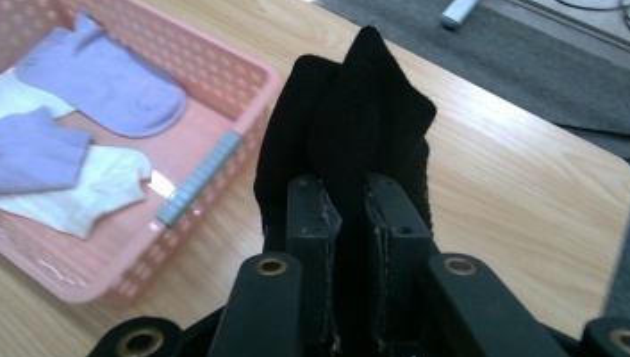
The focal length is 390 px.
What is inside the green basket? The basket is pink; it holds purple and white socks.
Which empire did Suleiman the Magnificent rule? The Ottoman Empire
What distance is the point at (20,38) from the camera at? 38.3 cm
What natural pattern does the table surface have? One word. Woodgrain
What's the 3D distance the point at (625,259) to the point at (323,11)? 99.3 cm
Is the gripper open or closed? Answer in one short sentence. The gripper is closed on some black fabric.
